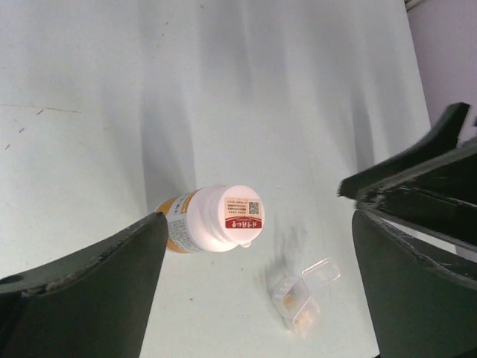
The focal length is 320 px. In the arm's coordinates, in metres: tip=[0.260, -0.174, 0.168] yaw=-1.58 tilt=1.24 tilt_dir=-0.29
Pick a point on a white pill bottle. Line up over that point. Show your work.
White pill bottle: pixel (215, 216)
Where the gripper would land: (141, 243)
Offset right in the image ≈ 0.012 m
Offset up in the image ≈ 0.010 m
Image right, in the arm's axes = (cos(yaw), sin(yaw)) = (cos(-1.58), sin(-1.58)) = (-0.009, -1.000)
Image up, in the arm's axes = (-sin(yaw), cos(yaw)) = (1.000, -0.009)
Move = offset right × image right + offset up × image up = 0.012 × (-0.009, -1.000) + 0.010 × (1.000, -0.009) = (0.010, -0.012) m
New position = tip + move = (0.260, -0.174) + (0.010, -0.012) = (0.270, -0.186) m
Distance to move = √(0.010² + (-0.012)²) = 0.016 m
Lined up before moving (within 0.02 m)? 0.016 < 0.02, so yes
